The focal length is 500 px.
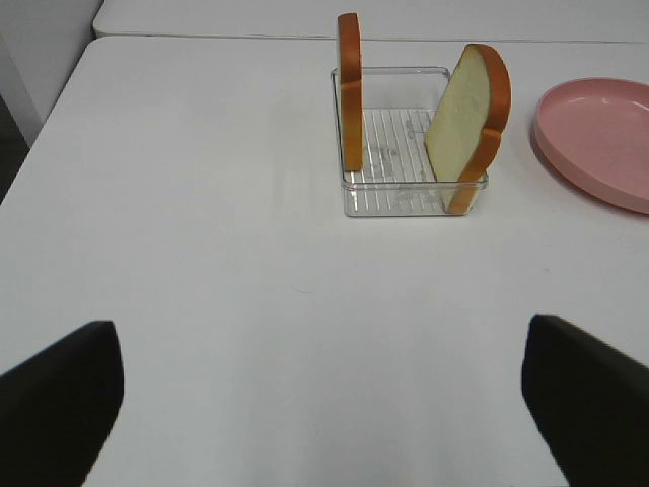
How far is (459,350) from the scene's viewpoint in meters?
0.392

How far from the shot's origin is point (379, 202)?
0.476m

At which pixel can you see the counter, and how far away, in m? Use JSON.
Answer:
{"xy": [184, 203], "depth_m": 0.487}

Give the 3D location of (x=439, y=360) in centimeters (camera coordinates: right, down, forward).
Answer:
(9.0, 10.7, 38.6)

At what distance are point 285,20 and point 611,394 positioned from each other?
0.725 metres

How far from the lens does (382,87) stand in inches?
23.00

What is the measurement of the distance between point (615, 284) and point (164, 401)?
1.252 feet

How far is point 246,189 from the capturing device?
504 millimetres

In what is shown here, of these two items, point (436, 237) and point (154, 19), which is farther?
point (154, 19)

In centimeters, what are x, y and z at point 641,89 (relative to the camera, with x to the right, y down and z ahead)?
(37.3, -15.4, 59.1)

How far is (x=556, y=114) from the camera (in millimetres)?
583

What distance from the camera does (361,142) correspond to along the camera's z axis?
49.6cm

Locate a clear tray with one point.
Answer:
(406, 210)

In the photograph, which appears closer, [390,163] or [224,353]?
[224,353]

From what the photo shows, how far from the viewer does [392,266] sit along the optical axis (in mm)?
446

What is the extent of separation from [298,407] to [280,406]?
0.013 metres

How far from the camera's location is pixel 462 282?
43.6cm

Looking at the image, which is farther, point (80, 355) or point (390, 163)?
point (390, 163)

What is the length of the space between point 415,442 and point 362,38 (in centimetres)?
54.5
